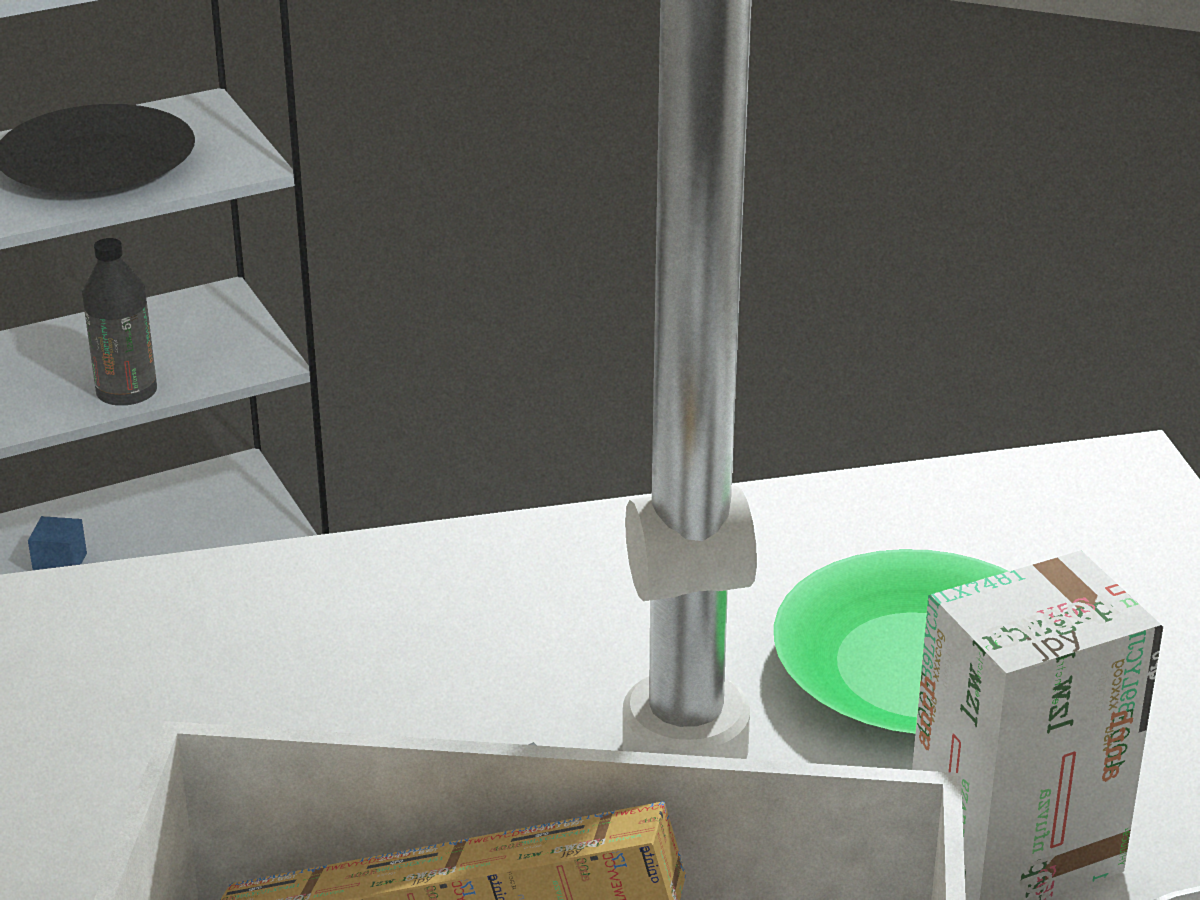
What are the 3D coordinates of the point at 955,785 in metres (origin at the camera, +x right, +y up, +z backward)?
(0.165, -0.156, -1.108)

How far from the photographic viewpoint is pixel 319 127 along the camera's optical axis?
12.896ft

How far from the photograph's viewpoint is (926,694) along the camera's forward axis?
119.1 centimetres

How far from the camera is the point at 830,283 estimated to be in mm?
3492

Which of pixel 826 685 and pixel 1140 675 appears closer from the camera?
pixel 1140 675

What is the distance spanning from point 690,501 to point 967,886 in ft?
0.783

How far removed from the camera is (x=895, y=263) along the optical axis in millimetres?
3542

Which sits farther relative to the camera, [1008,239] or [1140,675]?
[1008,239]

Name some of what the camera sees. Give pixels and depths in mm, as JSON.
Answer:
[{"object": "box", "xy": [1038, 722], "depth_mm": 1140}]

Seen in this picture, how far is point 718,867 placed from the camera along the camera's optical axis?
1.152 meters

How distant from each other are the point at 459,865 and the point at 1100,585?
0.341 meters

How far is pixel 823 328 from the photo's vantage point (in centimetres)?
338.4

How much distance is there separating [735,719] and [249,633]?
305mm

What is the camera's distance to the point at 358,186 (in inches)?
147.77

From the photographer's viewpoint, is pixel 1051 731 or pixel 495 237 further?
pixel 495 237

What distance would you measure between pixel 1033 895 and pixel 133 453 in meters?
2.095

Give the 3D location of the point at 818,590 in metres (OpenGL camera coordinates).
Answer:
(0.128, -0.083, -1.403)

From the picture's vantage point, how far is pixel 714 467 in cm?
118.5
